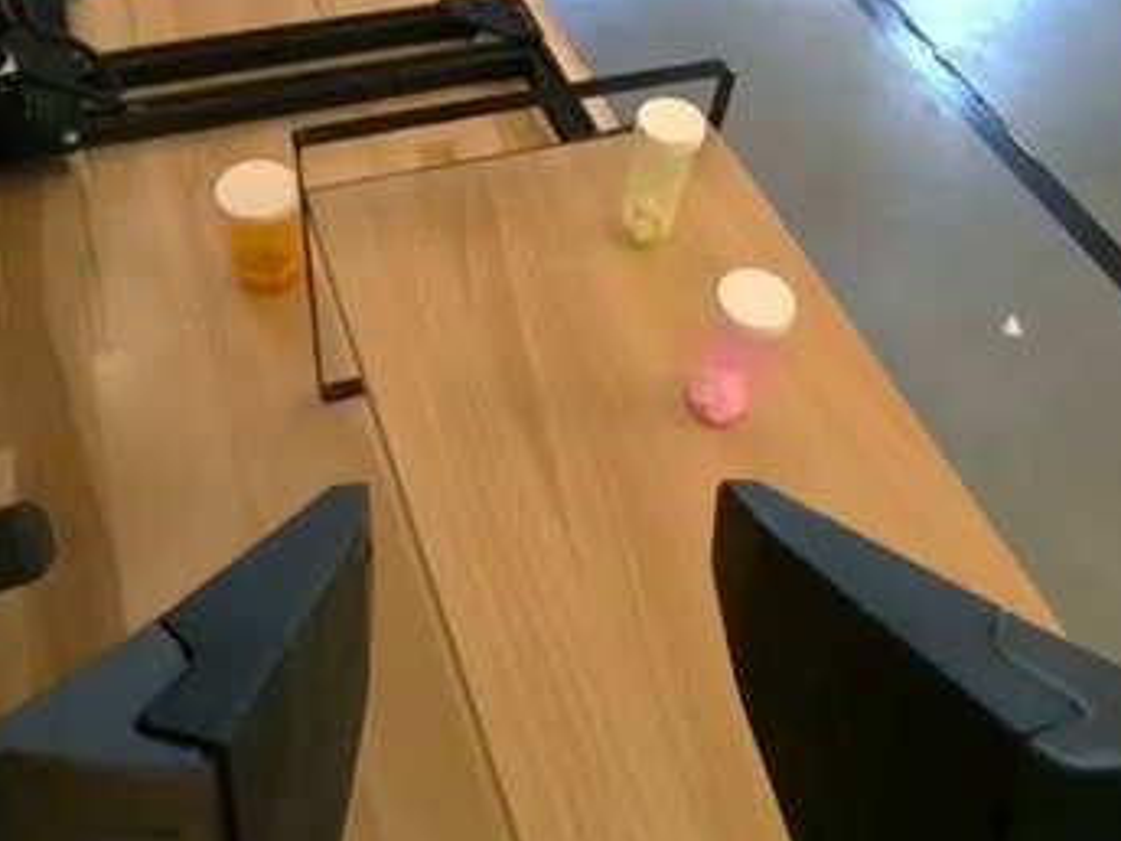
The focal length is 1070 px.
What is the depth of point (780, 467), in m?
0.387
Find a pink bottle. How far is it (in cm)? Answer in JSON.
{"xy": [734, 347], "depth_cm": 35.9}
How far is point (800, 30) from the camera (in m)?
2.274
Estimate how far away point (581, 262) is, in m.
0.445
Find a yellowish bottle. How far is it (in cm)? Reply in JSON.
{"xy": [663, 171], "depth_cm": 42.0}
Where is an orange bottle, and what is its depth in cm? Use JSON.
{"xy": [259, 223], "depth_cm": 57.5}
